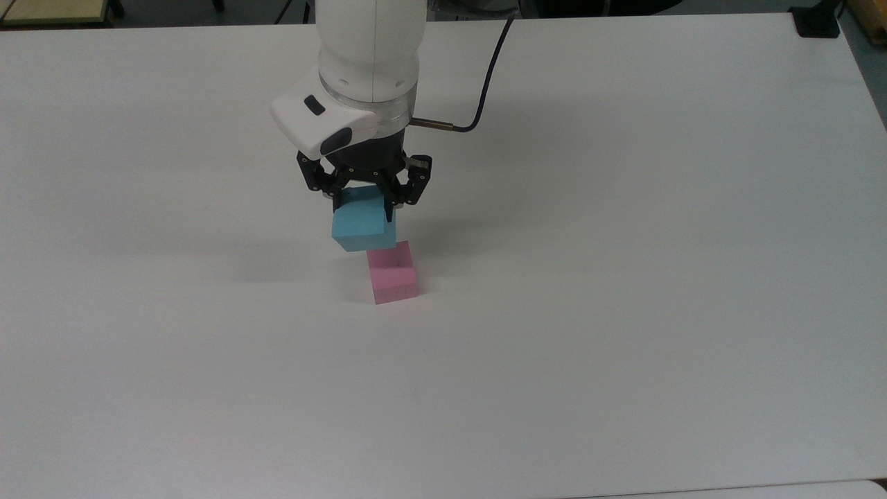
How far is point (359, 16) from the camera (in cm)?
44.4
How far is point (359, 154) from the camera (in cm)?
58.3
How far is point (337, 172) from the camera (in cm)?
66.6
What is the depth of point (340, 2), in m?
0.440
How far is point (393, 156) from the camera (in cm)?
60.3
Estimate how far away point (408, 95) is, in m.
0.534
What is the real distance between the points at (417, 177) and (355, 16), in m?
0.224
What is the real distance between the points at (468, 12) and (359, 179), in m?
0.204
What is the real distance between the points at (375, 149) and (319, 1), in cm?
15.2
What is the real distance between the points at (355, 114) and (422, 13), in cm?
10.0
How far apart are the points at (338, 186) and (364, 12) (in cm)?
25.1
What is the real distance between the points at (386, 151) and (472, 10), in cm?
15.0
